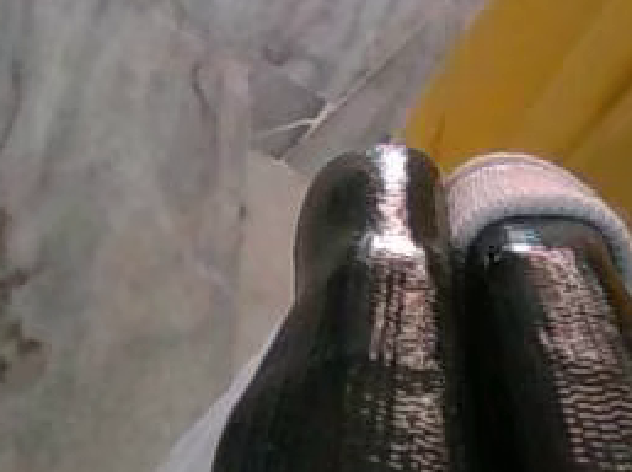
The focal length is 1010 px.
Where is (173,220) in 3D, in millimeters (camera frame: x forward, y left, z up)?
(935, 129, 16)

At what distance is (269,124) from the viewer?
1.007m

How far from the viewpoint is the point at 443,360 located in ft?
0.215

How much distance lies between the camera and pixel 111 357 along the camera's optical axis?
33.78 inches

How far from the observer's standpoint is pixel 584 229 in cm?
7.8

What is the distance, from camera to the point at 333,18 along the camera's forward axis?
110.1 cm

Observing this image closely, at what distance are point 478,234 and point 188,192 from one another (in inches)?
34.74

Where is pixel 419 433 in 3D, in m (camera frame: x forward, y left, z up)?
(0.061, -0.006, -0.012)

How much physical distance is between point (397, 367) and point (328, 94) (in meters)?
0.990

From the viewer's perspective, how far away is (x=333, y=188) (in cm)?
8.9

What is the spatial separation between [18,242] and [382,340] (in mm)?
878

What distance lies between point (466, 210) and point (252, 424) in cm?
2.6

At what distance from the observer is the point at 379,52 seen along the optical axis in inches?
42.67

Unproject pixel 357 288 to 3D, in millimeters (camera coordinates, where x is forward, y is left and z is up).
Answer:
(71, -3, -4)

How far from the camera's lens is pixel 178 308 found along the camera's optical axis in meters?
0.889

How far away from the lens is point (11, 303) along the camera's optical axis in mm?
872
